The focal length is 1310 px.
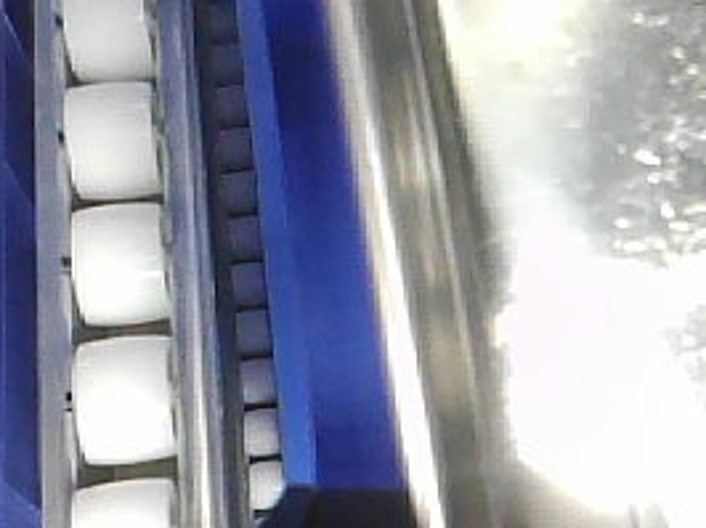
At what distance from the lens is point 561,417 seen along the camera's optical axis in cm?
14.1

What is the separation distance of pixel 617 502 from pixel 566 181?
0.056 metres

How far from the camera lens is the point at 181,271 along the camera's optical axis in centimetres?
35.2

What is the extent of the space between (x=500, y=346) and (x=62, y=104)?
0.849ft

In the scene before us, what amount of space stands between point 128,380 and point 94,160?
0.067 m

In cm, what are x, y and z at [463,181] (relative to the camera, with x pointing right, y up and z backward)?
(1.3, 0.9, -15.0)

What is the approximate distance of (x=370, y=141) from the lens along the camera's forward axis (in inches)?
5.53

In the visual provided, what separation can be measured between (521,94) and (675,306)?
31 mm

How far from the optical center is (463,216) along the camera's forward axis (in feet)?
0.487

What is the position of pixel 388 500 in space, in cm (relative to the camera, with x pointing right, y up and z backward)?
(0.3, -2.1, -11.5)

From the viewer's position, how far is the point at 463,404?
13.2cm

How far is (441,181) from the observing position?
148mm

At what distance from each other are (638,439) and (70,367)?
0.741 feet

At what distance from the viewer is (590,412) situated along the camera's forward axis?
5.63 inches

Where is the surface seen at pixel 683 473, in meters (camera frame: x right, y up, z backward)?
(0.038, -0.024, -0.147)

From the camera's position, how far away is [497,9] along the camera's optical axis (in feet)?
0.509

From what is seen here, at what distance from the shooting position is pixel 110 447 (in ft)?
1.108
